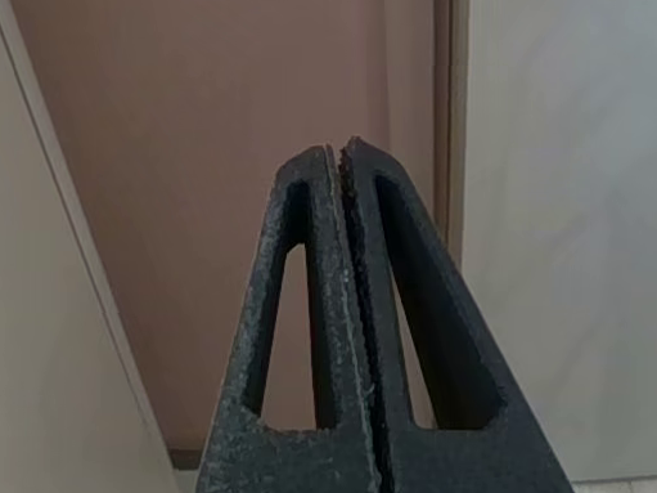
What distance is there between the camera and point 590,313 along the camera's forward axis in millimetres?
788

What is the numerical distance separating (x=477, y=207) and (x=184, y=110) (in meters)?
0.254

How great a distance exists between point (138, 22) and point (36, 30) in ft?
0.258

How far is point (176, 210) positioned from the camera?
0.740 meters

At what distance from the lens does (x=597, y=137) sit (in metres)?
0.661

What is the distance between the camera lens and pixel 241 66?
0.640 m

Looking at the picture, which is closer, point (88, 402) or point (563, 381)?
point (88, 402)

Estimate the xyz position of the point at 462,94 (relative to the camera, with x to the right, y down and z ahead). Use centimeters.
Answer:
(10.0, -11.6, 64.3)

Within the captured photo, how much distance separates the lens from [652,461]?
93.3 cm

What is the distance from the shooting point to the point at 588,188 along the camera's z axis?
693mm

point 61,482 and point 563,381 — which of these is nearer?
point 61,482

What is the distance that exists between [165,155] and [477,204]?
0.264 metres

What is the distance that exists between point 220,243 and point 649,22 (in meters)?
0.398

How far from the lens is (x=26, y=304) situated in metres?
0.508

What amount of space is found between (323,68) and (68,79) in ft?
0.660

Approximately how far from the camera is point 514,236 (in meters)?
0.725

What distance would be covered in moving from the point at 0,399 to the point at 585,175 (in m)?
0.470

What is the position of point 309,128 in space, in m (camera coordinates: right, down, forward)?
(-0.017, -0.097, 0.680)

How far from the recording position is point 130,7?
60.1cm

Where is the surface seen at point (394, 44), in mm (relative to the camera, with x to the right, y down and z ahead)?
(49, -154, 639)
